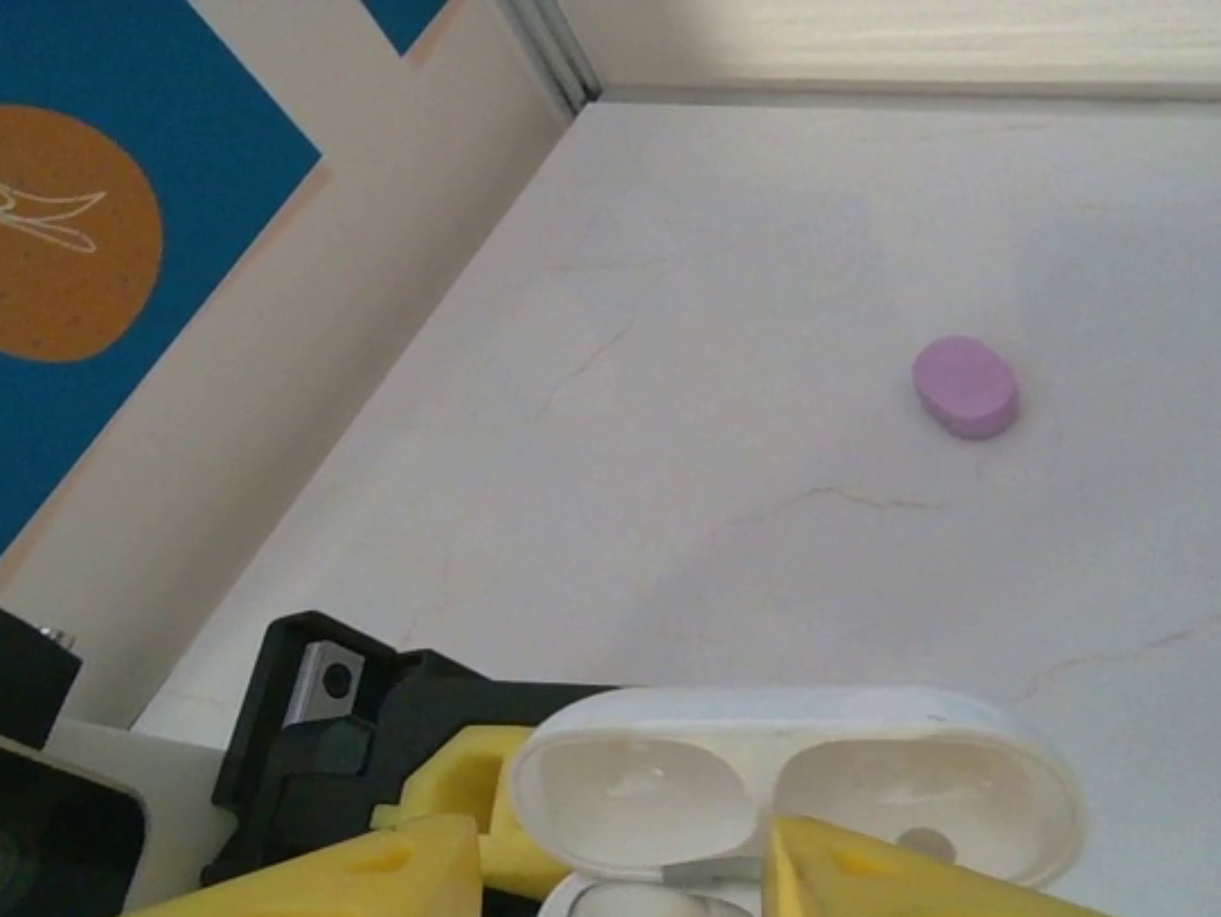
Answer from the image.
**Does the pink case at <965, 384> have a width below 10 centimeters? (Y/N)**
Y

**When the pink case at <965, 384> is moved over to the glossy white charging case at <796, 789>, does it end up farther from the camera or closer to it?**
closer

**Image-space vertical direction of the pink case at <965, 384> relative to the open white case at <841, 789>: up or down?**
up

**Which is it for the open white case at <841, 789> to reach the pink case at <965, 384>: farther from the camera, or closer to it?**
farther

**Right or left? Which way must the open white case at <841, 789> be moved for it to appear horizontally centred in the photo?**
left

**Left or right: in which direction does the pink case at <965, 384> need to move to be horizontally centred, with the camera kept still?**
left

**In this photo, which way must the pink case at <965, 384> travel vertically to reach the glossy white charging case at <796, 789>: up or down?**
down

